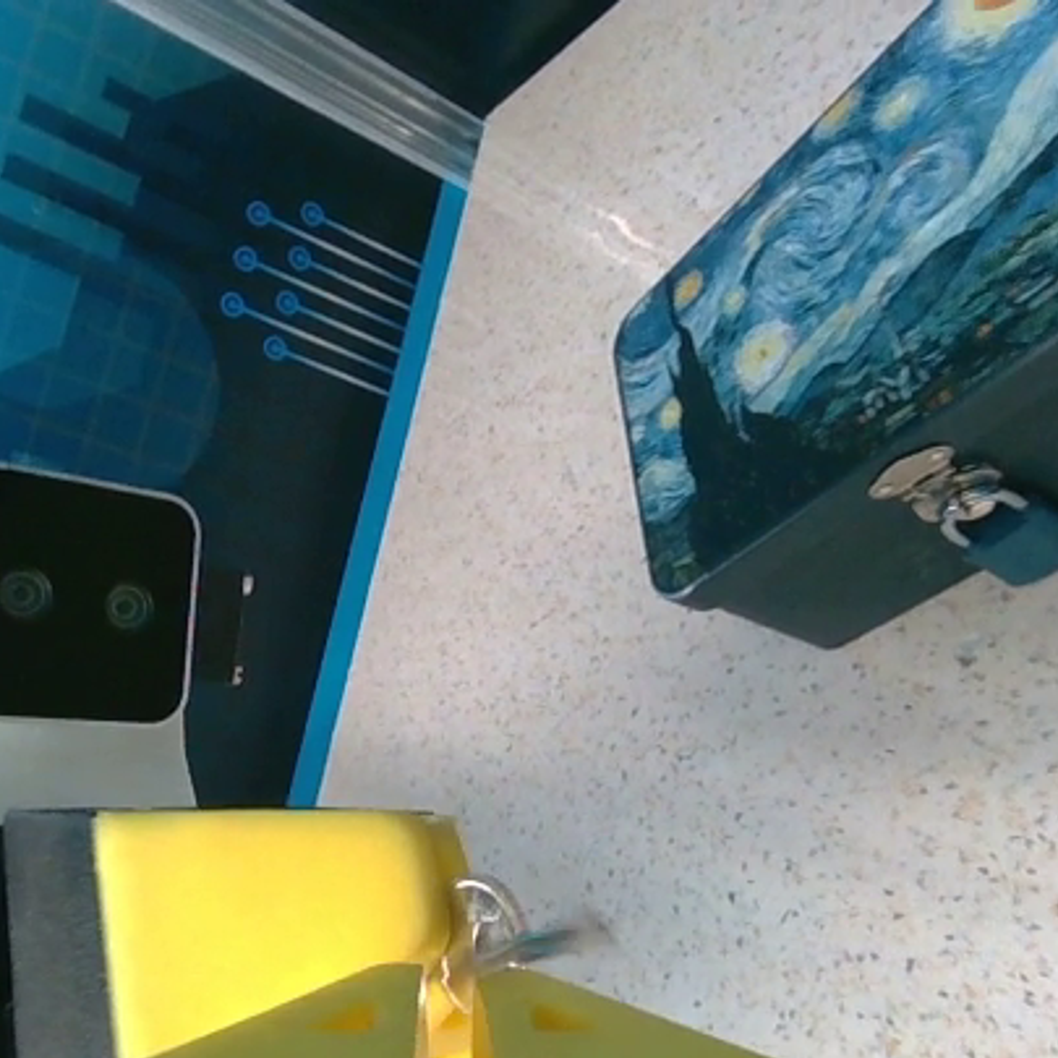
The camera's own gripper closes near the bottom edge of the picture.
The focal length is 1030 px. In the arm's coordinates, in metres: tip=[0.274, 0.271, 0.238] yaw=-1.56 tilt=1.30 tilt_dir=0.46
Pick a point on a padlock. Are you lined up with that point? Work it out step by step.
Padlock: at (1020, 536)
Going straight down, the gripper lands: right of the picture
Gap right in the picture ~ -0.018 m
Gap up in the picture ~ 0.156 m
Picture right, in the arm's axes = (cos(yaw), sin(yaw)) = (cos(-1.56), sin(-1.56)) = (0.011, -1.000)
Picture up, in the arm's axes = (-sin(yaw), cos(yaw)) = (1.000, 0.011)
Move = gap right * picture right + gap up * picture up = -0.018 * (0.011, -1.000) + 0.156 * (1.000, 0.011) = (0.156, 0.020) m
Goal = tip + move = (0.274, 0.271) + (0.156, 0.020) = (0.430, 0.291) m
Distance to move = sqrt(0.156**2 + 0.020**2) = 0.157 m
Lined up (within 0.02 m)? 0.157 >= 0.02, so no
